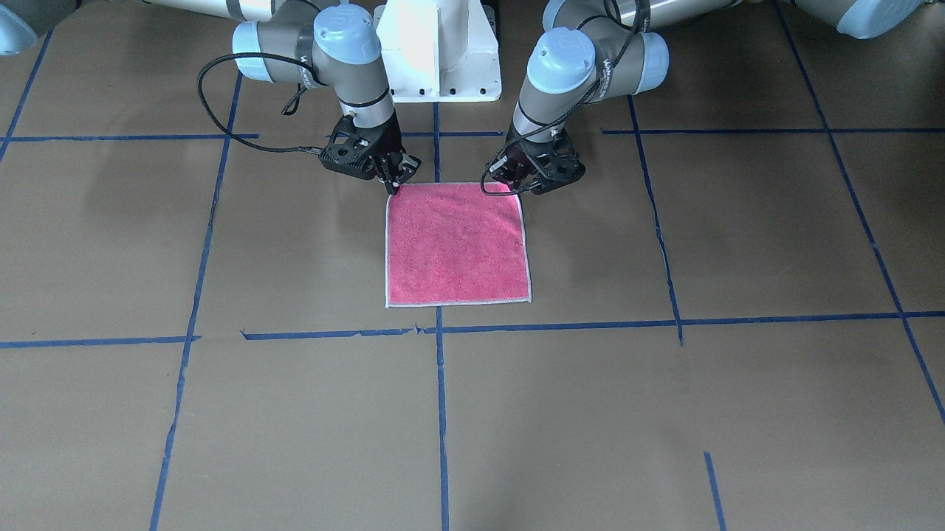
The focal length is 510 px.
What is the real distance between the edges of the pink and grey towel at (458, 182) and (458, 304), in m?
0.236
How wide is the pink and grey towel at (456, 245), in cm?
24.8
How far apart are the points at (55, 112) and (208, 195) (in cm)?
36.1
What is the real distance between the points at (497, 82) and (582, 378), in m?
0.609
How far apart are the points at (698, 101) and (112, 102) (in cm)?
117.2
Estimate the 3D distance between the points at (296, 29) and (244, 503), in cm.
65.0
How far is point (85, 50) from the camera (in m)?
1.045
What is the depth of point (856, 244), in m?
0.932
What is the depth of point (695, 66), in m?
1.107
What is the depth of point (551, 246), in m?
0.909
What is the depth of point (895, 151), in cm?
103.3
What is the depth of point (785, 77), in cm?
110.2
